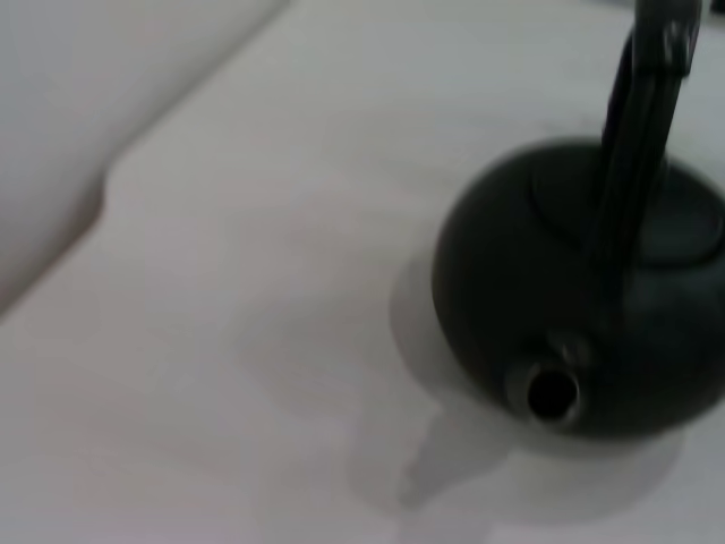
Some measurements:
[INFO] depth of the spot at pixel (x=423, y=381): 30.6 cm
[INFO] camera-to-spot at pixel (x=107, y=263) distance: 34.7 cm
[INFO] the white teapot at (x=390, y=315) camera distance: can't see any white teapot
